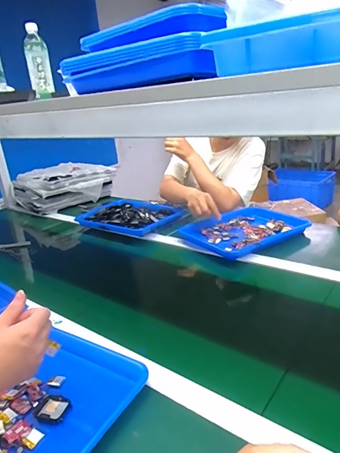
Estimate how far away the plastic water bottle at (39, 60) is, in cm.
97.2
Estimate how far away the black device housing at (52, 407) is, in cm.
47.8
